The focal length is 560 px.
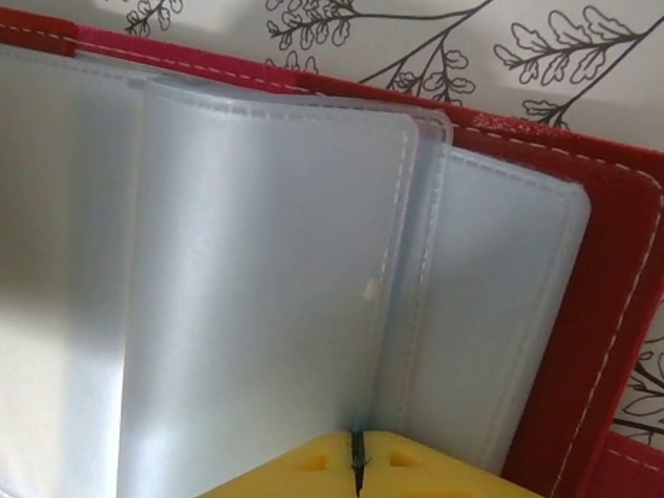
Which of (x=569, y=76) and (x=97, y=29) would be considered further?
(x=97, y=29)

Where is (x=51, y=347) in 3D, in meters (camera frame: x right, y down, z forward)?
(-0.054, 0.019, 0.109)

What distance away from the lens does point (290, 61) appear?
9.1cm

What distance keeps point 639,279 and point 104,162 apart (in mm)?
85

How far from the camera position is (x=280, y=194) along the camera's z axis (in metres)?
0.080

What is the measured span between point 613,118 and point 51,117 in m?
0.090

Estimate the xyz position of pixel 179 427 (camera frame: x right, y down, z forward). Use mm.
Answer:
(-26, 31, 96)

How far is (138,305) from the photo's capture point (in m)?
0.095

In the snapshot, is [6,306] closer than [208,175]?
No

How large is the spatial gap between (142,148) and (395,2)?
4.5cm

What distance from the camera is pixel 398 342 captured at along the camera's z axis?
0.085m

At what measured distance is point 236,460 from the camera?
95mm

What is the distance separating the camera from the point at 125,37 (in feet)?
0.322

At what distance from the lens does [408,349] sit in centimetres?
8.5

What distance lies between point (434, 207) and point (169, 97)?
0.042m

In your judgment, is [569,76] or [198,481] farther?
[198,481]

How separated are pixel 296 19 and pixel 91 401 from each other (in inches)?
3.13

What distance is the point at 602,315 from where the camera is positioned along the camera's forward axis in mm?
78

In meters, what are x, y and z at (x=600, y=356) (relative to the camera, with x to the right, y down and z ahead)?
(0.039, 0.016, 0.079)

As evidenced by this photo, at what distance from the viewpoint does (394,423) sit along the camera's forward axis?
0.294ft
